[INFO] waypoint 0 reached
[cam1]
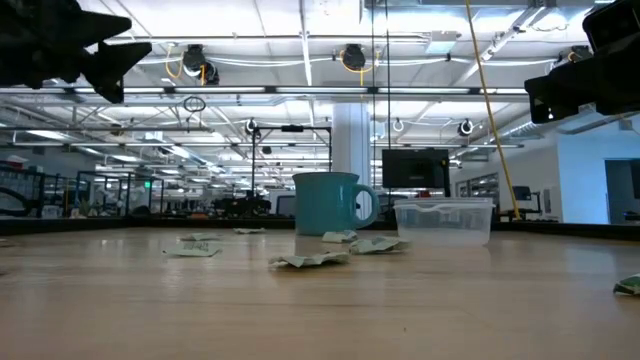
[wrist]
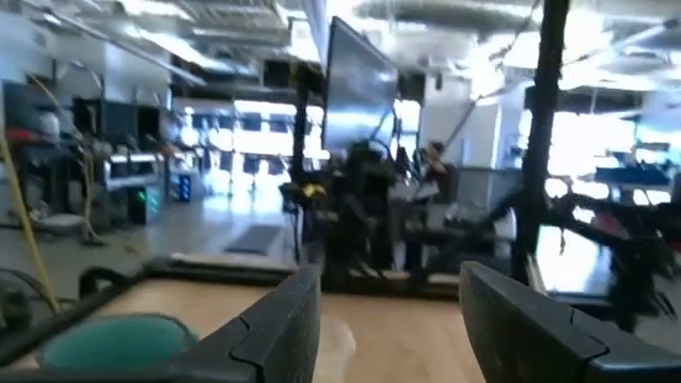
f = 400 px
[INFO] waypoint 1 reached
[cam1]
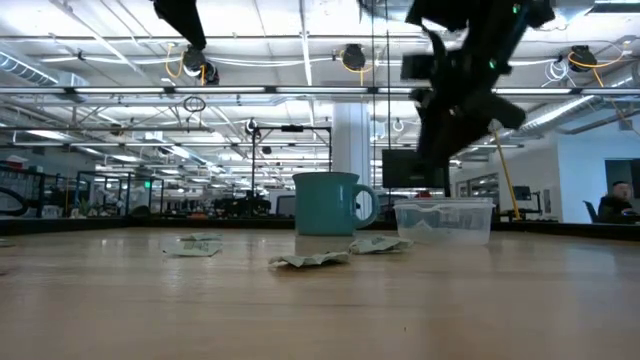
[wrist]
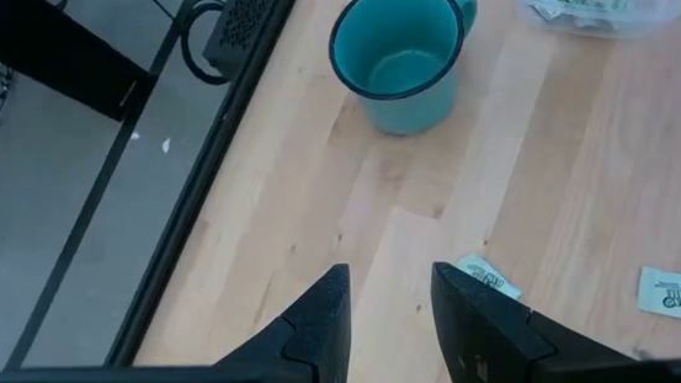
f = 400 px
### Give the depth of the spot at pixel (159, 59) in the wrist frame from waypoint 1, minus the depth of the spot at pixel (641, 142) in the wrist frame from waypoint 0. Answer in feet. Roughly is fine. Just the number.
-9

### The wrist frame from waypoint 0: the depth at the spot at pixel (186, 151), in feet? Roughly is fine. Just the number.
16

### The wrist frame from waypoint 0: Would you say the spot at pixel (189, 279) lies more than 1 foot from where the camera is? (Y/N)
Y

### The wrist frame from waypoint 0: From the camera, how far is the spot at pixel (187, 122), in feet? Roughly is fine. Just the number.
17

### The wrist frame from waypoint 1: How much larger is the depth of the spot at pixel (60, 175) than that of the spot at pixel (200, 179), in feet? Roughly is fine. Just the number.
4

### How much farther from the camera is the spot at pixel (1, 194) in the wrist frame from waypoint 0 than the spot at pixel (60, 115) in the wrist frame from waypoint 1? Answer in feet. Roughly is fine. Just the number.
12

